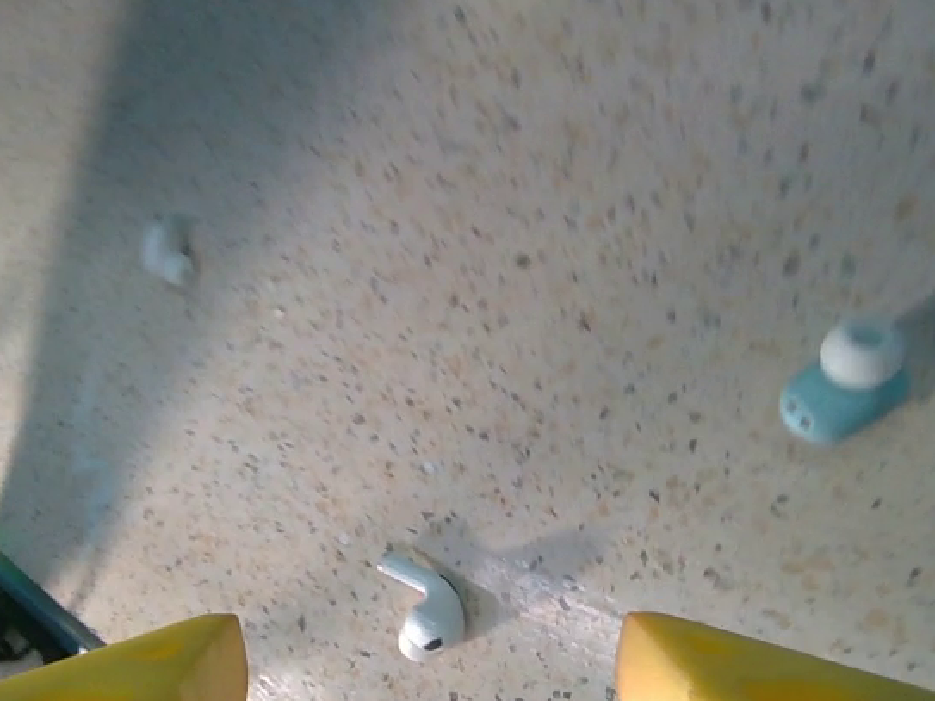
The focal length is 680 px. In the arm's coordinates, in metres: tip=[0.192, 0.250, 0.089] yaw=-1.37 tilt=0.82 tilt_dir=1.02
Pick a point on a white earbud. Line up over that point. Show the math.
White earbud: pixel (422, 605)
Going straight down, the gripper lands at: (638, 566)
Error right in the picture ≈ -0.055 m
Error up in the picture ≈ -0.014 m
Picture right, in the arm's axes = (cos(yaw), sin(yaw)) = (cos(-1.37), sin(-1.37)) = (0.199, -0.980)
Picture up, in the arm's axes = (-sin(yaw), cos(yaw)) = (0.980, 0.199)
Move = error right × picture right + error up × picture up = -0.055 × (0.199, -0.980) + (-0.014) × (0.980, 0.199) = (-0.025, 0.051) m
Goal = tip + move = (0.192, 0.250) + (-0.025, 0.051) = (0.167, 0.301) m
Length of the move = √((-0.025)² + 0.051²) = 0.057 m
Lined up before the move (within 0.02 m)? 0.057 ≥ 0.02, so no
